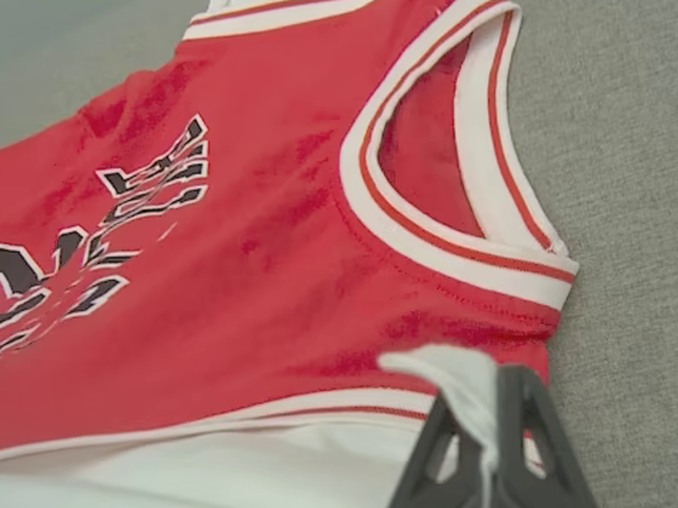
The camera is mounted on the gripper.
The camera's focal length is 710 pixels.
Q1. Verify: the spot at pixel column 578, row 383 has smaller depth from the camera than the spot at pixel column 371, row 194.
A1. yep

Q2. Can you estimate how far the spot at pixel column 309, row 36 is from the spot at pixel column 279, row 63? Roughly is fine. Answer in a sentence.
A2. distance from the spot at pixel column 279, row 63 to the spot at pixel column 309, row 36 is roughly 0.02 metres

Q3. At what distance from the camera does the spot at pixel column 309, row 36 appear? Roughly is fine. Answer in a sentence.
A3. The spot at pixel column 309, row 36 lies at roughly 0.37 metres from the camera.

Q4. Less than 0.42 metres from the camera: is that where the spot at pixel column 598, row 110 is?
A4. yep

